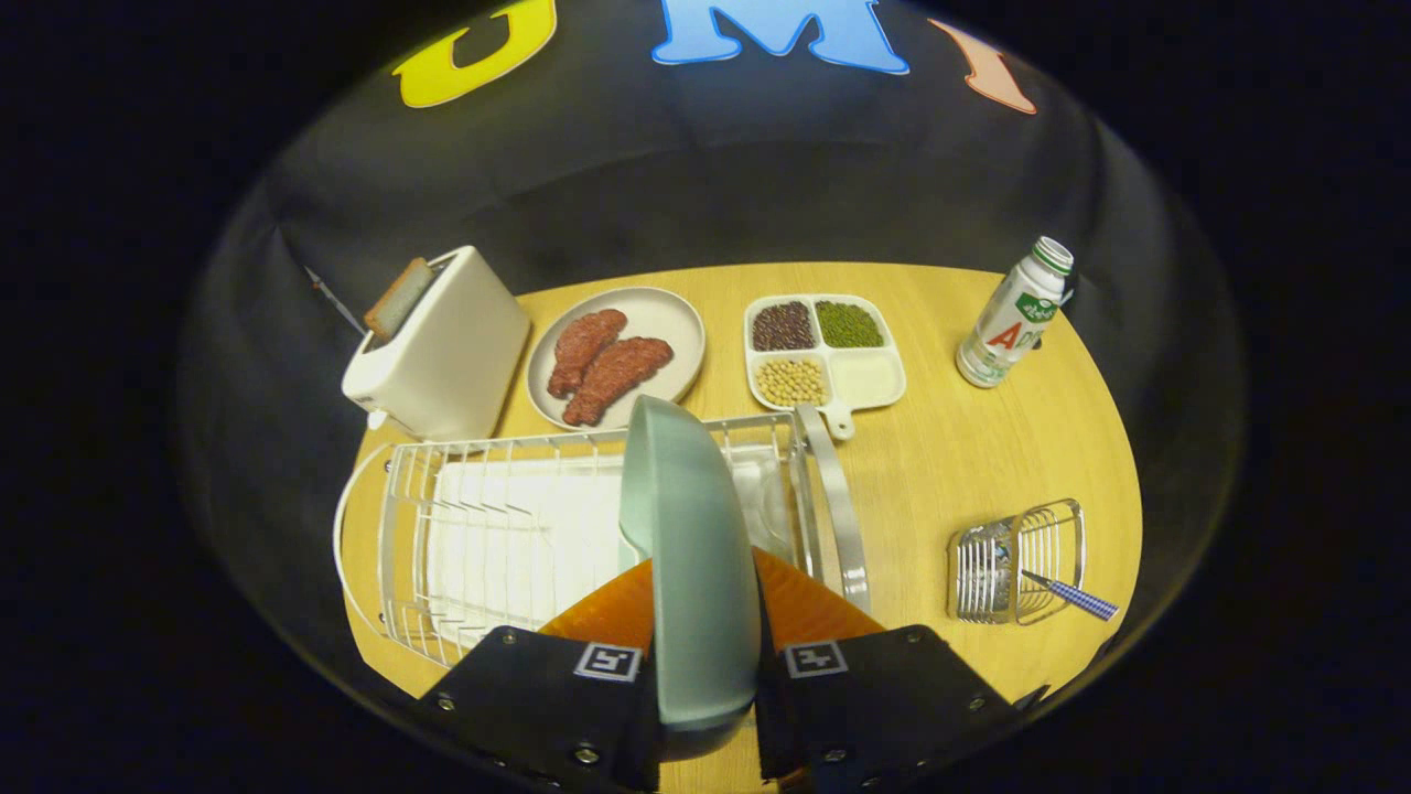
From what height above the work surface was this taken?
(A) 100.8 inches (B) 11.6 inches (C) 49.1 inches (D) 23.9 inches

B

